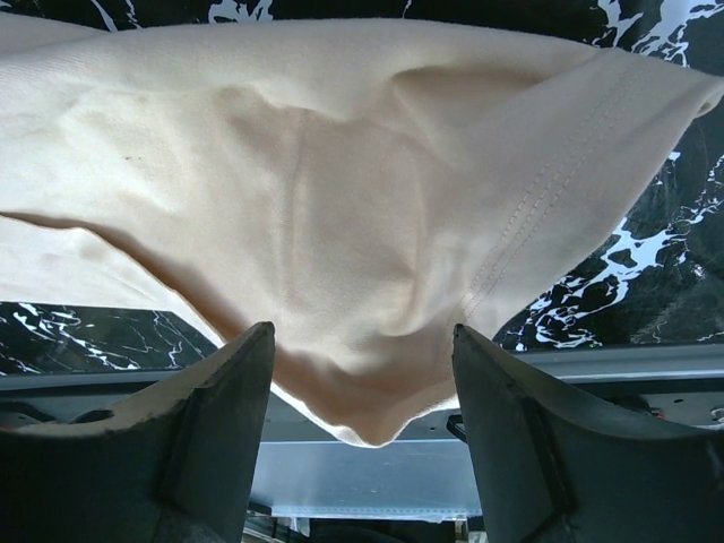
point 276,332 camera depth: 17.7 centimeters
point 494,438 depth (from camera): 10.2 centimeters
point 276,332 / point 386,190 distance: 7.2 centimeters
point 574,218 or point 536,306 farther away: Point 536,306
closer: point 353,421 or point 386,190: Point 386,190
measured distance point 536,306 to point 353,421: 13.0 centimeters
